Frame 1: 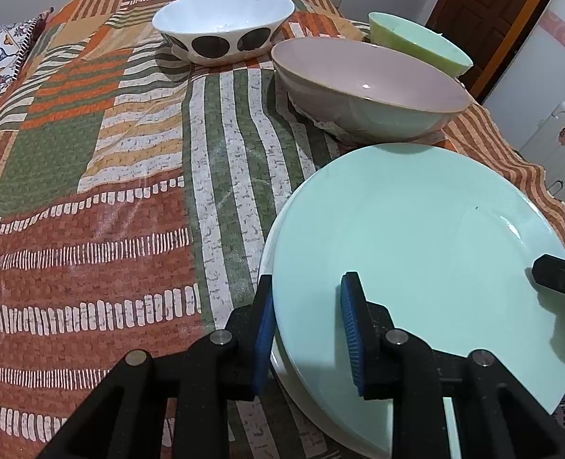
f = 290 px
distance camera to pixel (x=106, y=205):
6.4 in.
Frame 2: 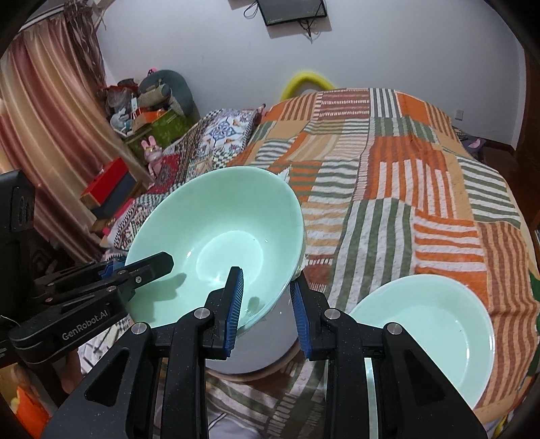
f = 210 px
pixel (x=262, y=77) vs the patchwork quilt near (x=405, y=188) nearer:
The patchwork quilt near (x=405, y=188).
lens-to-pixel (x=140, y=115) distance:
43.1 in.
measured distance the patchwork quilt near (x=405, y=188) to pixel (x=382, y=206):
2.3 in.
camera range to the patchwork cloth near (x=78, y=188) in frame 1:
6.6 in.
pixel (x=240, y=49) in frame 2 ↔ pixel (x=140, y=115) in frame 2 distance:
32.6 in.
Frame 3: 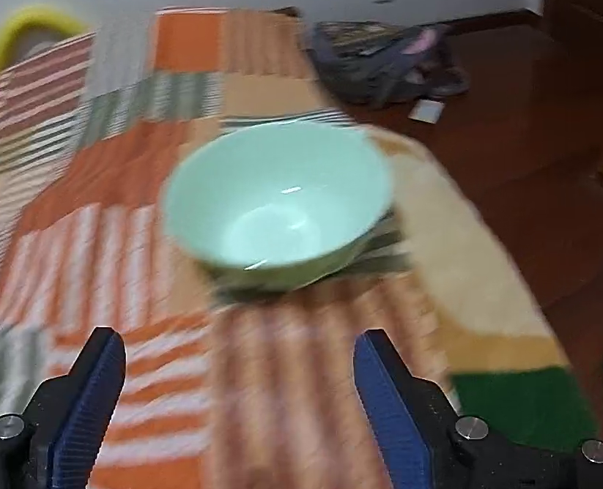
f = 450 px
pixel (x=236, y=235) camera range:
12.7 in.
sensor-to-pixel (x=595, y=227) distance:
39.8 in.
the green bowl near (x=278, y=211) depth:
13.1 in.
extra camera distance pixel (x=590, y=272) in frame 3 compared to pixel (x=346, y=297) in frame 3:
25.7 in.
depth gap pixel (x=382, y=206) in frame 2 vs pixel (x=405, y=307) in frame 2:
3.3 in.
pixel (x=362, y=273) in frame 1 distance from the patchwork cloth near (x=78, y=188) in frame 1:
7.6 in.
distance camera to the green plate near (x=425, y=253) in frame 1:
5.6 in.
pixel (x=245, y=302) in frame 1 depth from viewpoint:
5.8 in.
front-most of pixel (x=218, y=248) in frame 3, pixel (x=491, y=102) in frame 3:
Pixel (x=218, y=248) in frame 3.
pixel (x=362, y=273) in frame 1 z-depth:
5.2 in.
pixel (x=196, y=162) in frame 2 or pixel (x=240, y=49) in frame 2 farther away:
Pixel (x=240, y=49) in frame 2.
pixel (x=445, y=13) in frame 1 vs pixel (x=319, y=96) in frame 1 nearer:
Pixel (x=319, y=96) in frame 1.
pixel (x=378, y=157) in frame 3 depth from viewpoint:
11.5 in.
